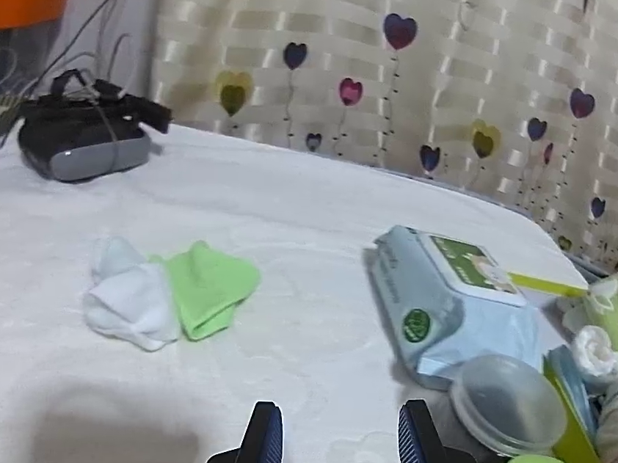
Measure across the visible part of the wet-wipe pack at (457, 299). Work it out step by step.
True span ≈ 9.7 cm
Edges: (386, 314), (516, 287)
Span in pixels = √((516 - 386)² + (314 - 287)²) = 133 px
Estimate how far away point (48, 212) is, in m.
0.337
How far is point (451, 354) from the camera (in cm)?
27.2
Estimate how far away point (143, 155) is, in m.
0.444
